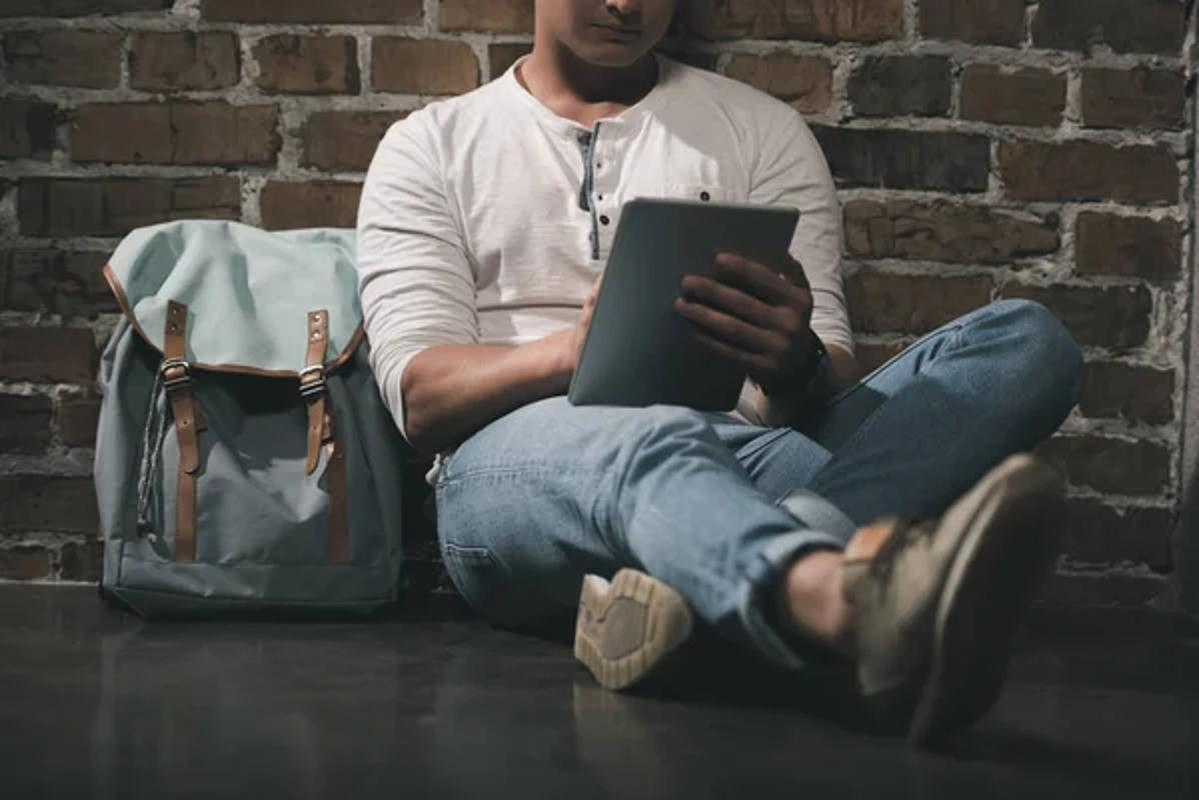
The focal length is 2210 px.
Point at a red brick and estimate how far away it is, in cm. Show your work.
Pixel: (122, 205)
Endpoints: (18, 209), (240, 197)
Apparent size = √((240 - 18)² + (209 - 197)²) = 222 px
Physical size ≈ 26.2 cm
Distance from the camera = focal length · physical size / apparent size = 2210 · 26.2 / 222 = 260.8 cm
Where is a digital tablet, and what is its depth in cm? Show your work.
Pixel: (650, 293)
Endpoints: (614, 405), (722, 205)
Apparent size = √((722 - 614)² + (405 - 205)²) = 227 px
Physical size ≈ 21.3 cm
Distance from the camera = focal length · physical size / apparent size = 2210 · 21.3 / 227 = 207.4 cm
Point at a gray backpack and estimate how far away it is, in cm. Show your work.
Pixel: (242, 427)
Endpoints: (218, 223), (270, 611)
Apparent size = √((270 - 218)² + (611 - 223)²) = 391 px
Physical size ≈ 42.1 cm
Distance from the camera = focal length · physical size / apparent size = 2210 · 42.1 / 391 = 238.0 cm
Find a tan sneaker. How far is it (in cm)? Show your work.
Pixel: (952, 599)
Endpoints: (886, 715), (1030, 457)
Apparent size = √((1030 - 886)² + (715 - 457)²) = 295 px
Physical size ≈ 23.3 cm
Distance from the camera = focal length · physical size / apparent size = 2210 · 23.3 / 295 = 174.6 cm
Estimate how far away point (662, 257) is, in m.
2.043
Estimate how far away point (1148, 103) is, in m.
2.630
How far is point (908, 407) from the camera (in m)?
2.133
